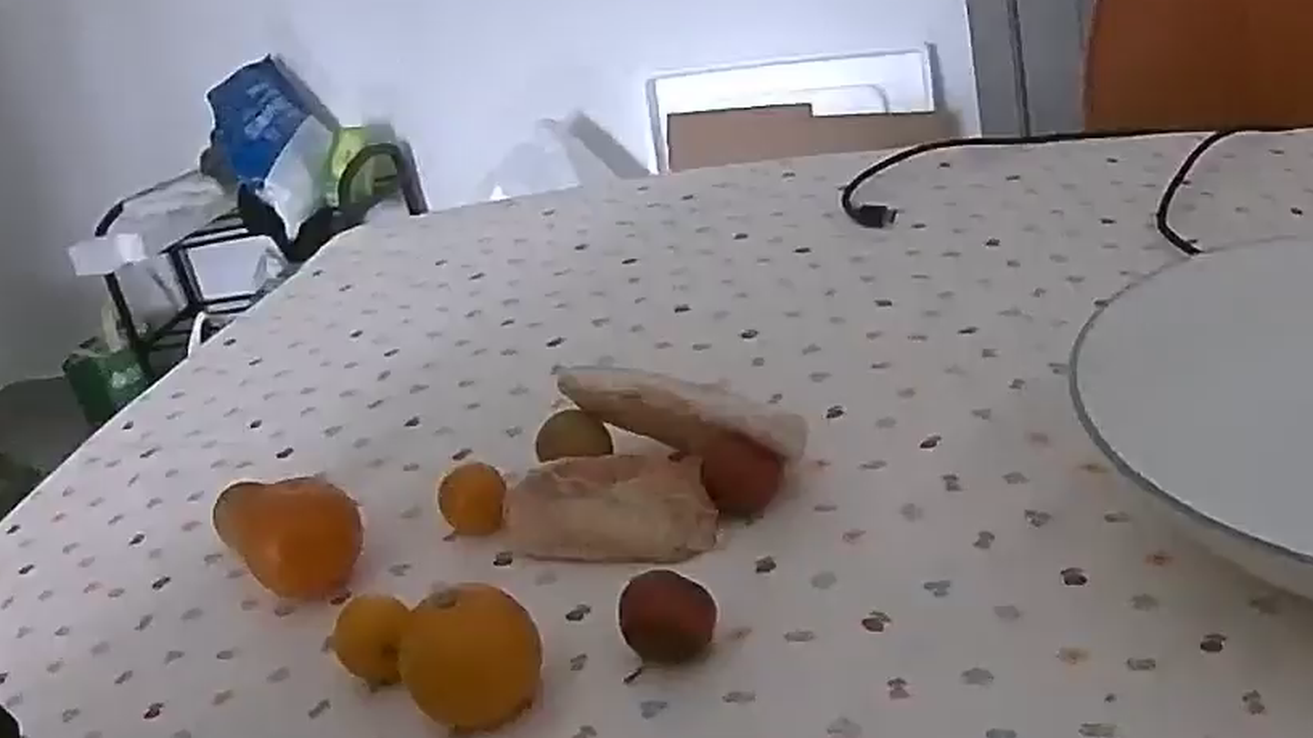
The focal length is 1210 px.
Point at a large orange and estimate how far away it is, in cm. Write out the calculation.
Location: (291, 534)
Endpoints: (286, 479), (286, 600)
Span in the image = 600 − 479 = 121 px
Physical span ≈ 3.9 cm
Distance from the camera = focal length × physical span / span in the image = 1210 × 3.9 / 121 = 39.0 cm
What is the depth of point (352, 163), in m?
1.886
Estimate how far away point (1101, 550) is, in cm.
33.3
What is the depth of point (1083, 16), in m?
1.663
